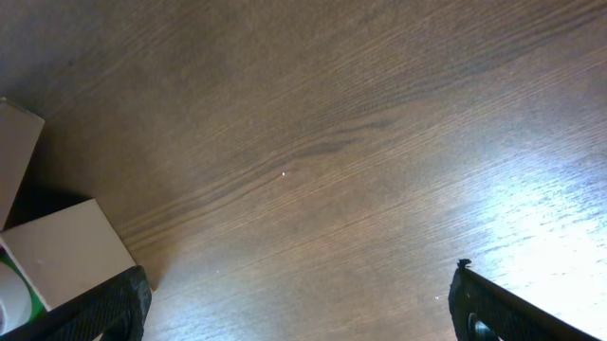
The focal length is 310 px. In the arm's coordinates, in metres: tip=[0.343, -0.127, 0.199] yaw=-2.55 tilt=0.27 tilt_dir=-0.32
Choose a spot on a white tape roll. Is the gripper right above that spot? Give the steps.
White tape roll: pixel (15, 299)
Going straight down, the gripper lands at: (338, 160)
Gap right in the image ≈ -0.337 m
Gap up in the image ≈ -0.154 m
Image right, in the arm's axes = (cos(yaw), sin(yaw)) = (cos(-2.55), sin(-2.55)) = (-0.830, -0.558)
Image up, in the arm's axes = (-sin(yaw), cos(yaw)) = (0.558, -0.830)
Move = gap right * image right + gap up * image up = -0.337 * (-0.830, -0.558) + (-0.154) * (0.558, -0.830) = (0.194, 0.316) m
New position = tip + move = (0.343, -0.127) + (0.194, 0.316) = (0.537, 0.189) m
Length of the move = sqrt(0.194^2 + 0.316^2) = 0.371 m
Lined up (within 0.02 m)? 0.371 >= 0.02, so no
